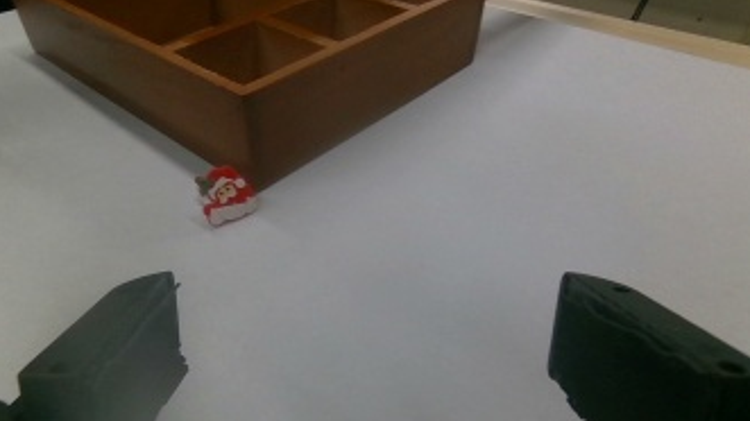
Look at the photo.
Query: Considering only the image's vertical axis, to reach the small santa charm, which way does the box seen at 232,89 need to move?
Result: down
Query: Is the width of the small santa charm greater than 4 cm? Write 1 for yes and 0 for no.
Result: 0
